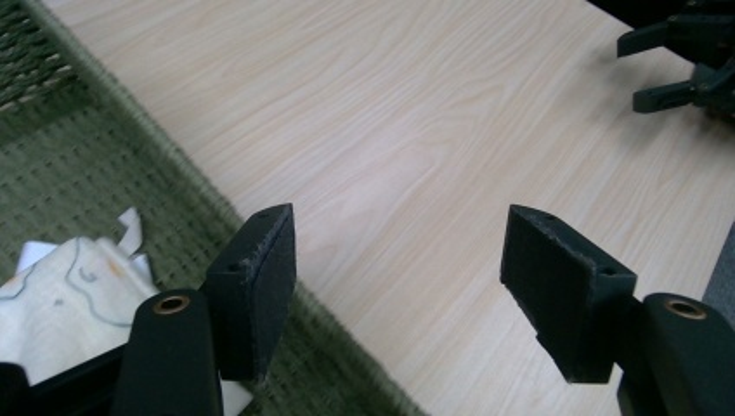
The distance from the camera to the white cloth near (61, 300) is 21.0 cm.
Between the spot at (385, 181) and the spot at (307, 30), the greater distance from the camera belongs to the spot at (307, 30).
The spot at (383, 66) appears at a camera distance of 36.5 cm.
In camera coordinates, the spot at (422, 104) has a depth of 35.0 cm.
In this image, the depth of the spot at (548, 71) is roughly 39.6 cm.
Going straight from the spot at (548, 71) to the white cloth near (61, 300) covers 45.3 cm.
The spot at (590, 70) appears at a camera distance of 40.6 cm.
